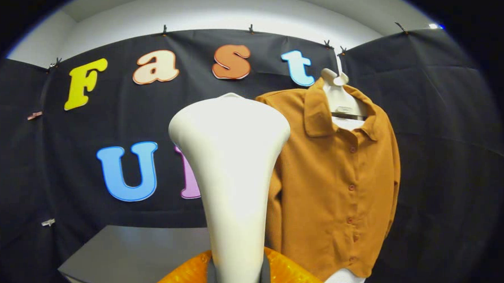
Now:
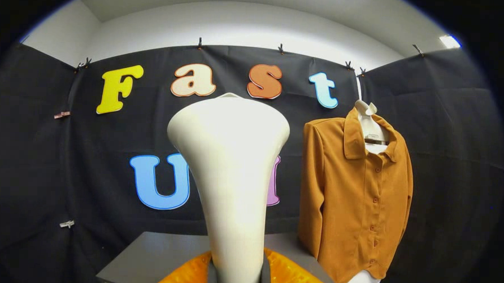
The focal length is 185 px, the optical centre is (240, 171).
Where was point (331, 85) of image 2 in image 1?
[306, 62]
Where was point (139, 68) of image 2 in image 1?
[103, 61]
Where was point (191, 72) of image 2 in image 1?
[153, 59]
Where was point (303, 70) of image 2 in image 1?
[275, 48]
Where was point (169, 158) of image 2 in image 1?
[133, 148]
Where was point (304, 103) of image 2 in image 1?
[275, 81]
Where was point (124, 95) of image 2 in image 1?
[89, 89]
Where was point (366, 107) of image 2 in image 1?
[334, 76]
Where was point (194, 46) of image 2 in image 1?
[158, 34]
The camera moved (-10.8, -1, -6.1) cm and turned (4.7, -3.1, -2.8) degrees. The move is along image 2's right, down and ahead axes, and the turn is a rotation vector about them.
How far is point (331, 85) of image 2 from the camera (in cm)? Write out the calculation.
Match in image 1: (306, 62)
Lens distortion: too large to triangulate
Estimated depth ≈ 100.6 cm
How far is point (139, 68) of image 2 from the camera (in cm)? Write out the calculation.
Match in image 1: (103, 61)
Lens distortion: too large to triangulate
Estimated depth ≈ 76.4 cm
